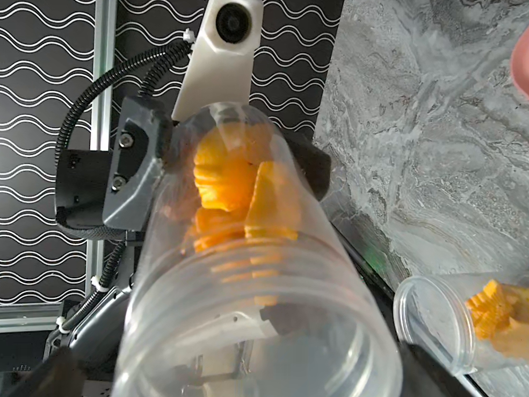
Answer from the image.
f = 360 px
Query: Please find the distance between the lid at <429, 313> and the gripper's fingertips. Use centimeters. No need to be exact. Answer in a sentence.
Result: It measures 22 cm.
